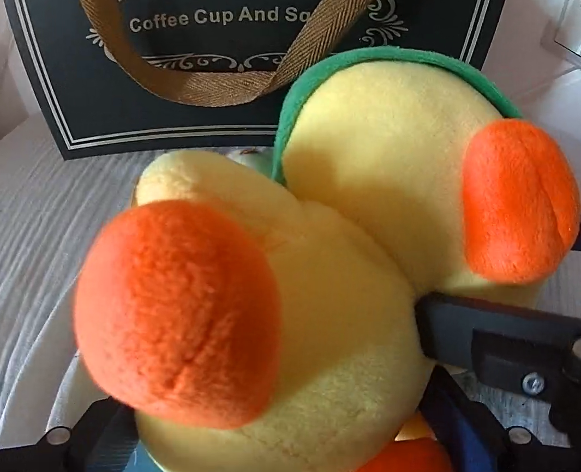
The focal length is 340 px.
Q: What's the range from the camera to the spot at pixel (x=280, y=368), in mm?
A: Estimated at 62 millimeters.
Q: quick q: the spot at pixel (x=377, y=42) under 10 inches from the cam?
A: yes
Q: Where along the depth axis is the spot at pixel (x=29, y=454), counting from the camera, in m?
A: The spot at pixel (x=29, y=454) sits about 0.048 meters away.
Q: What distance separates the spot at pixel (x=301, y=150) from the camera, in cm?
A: It's 9.6 centimeters away.
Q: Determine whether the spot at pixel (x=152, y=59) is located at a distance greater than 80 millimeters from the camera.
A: yes
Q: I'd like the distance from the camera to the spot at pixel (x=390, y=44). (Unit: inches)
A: About 6.0 inches.
